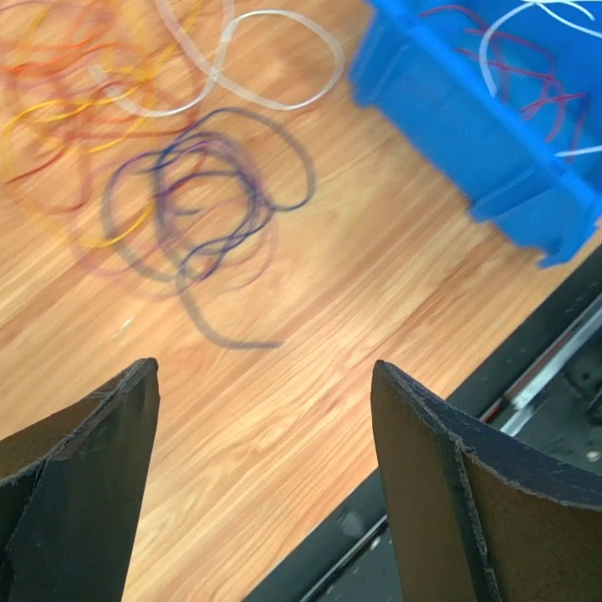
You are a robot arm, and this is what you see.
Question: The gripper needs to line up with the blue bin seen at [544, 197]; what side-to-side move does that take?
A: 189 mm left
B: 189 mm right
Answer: B

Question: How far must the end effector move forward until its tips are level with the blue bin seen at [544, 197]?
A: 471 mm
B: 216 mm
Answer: B

